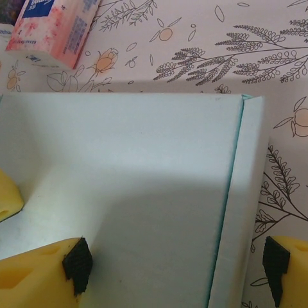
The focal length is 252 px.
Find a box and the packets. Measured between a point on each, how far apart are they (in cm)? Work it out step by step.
Box: pixel (127, 173), depth ≈ 9.5 cm
Packets: pixel (54, 29), depth ≈ 16.5 cm
Gap in the image plane ≈ 11.0 cm
Depth gap = 16.5 − 9.5 = 7.0 cm
Distance = √(gap in the image plane² + depth gap²) = √(11.0² + 7.0²) = 13.0 cm
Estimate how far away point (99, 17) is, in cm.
19.1
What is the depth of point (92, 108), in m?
0.11
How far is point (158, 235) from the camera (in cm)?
8.5
